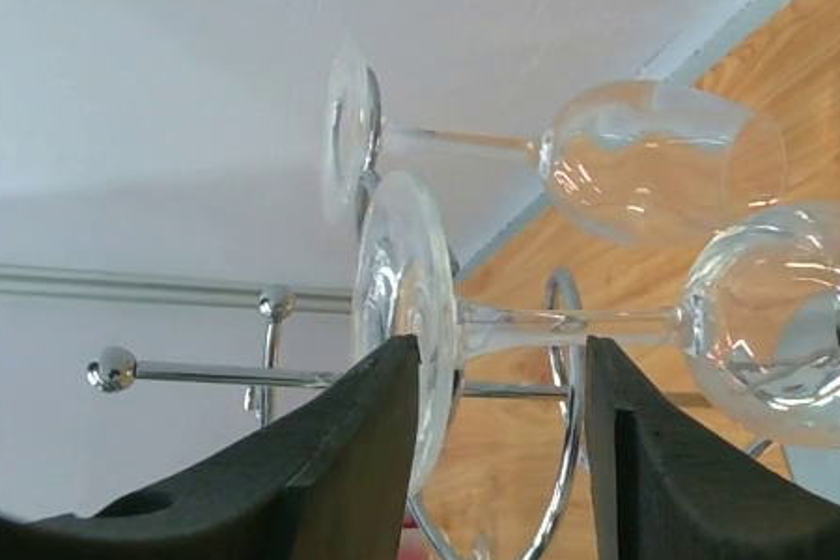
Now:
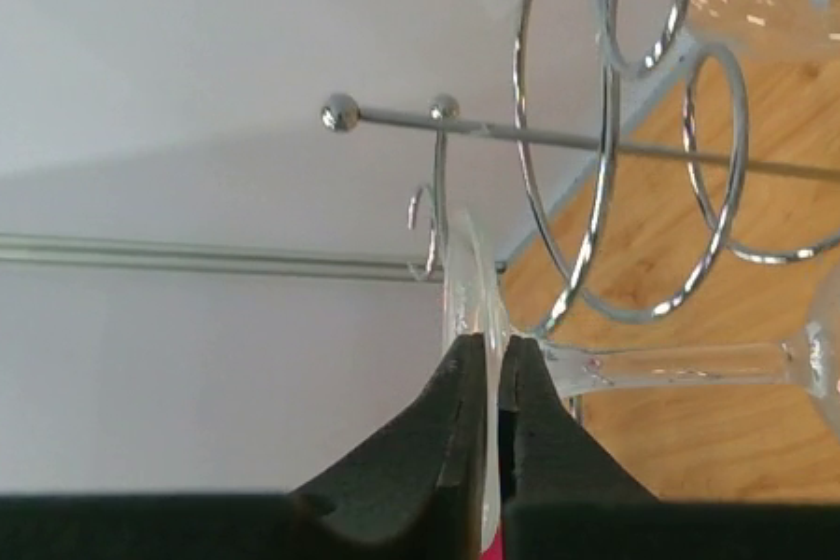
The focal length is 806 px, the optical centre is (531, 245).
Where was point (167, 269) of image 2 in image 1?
[68, 297]
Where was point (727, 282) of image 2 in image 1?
hidden
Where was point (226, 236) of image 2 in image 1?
[132, 266]
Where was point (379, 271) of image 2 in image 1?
[299, 303]
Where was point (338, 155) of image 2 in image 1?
[243, 205]
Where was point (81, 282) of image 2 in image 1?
out of view
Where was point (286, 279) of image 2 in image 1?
[198, 309]
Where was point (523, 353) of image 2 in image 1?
on the gripper
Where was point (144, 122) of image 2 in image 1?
[25, 168]
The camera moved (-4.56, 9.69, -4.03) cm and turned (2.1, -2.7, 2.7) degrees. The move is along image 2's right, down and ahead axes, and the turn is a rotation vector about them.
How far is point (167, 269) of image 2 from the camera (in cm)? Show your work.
Same point in image 1: (68, 297)
Lens distortion: small
With the camera's turn undone = (68, 297) rotated by (-2.1, 2.7, -2.7) degrees = (119, 345)
Shift in y = 345 - 269 = 76 px
Pixels from centre = 345 - 245 = 100 px
Depth = (focal length · move down - pixels from centre · move ahead) / shift = (806 · 9.69 - 100 · (-4.03)) / 76 = (7810.14 - (-403)) / 76 = 8213.14 / 76 = 108.1 cm
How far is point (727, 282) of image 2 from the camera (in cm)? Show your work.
Same point in image 1: hidden, so can't triangulate
Depth ≈ 59.8 cm
